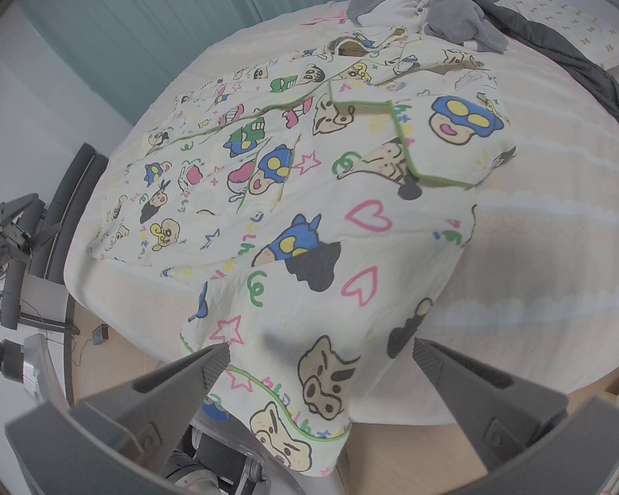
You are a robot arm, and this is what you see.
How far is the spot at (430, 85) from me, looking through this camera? 6.3 inches
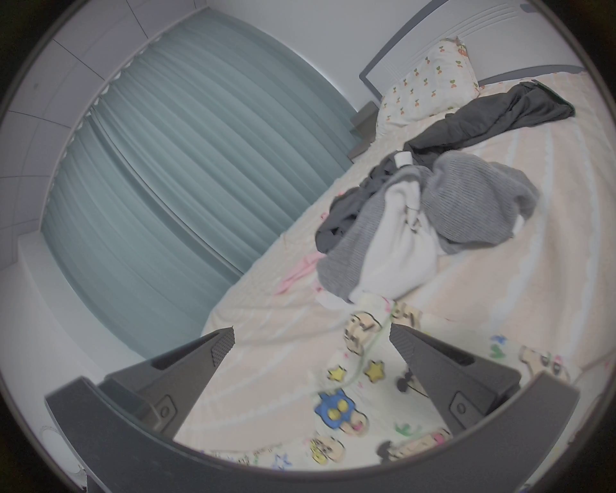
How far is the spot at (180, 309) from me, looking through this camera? 47.3 inches
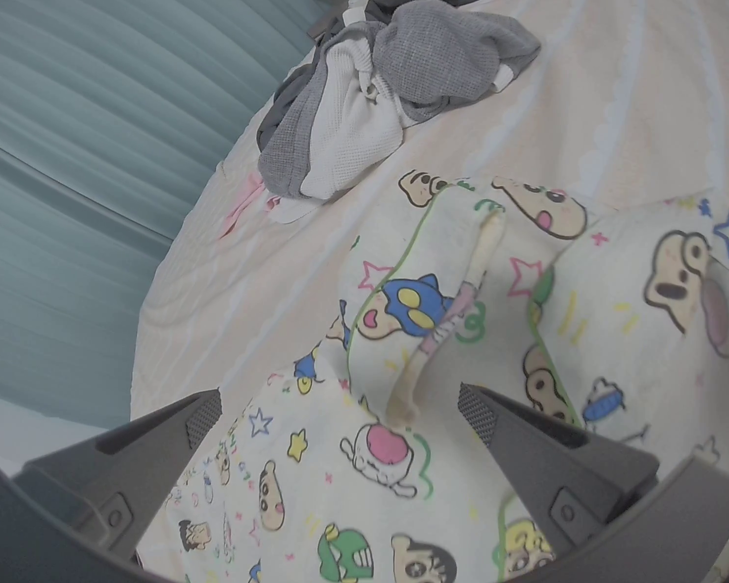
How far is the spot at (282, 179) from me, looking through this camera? 9.7 inches
